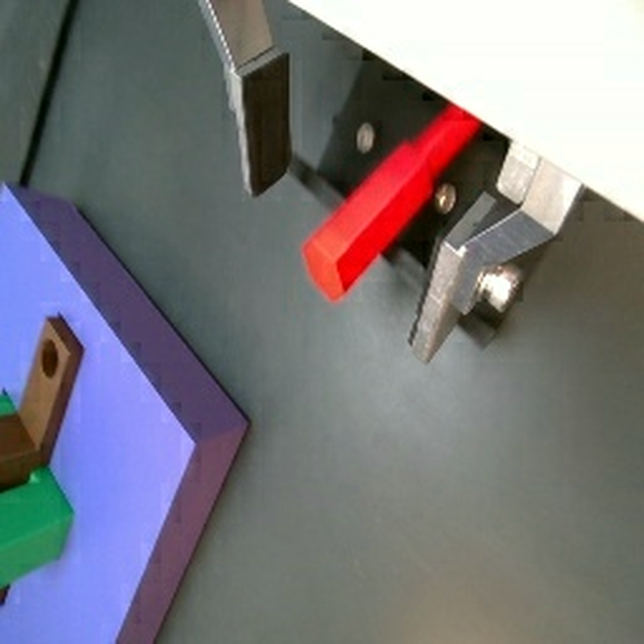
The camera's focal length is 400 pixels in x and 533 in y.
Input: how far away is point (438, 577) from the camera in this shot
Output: About 210 millimeters from the camera.
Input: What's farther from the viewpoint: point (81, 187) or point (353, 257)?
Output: That would be point (81, 187).
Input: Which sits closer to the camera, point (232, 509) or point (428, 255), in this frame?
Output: Point (428, 255) sits closer.
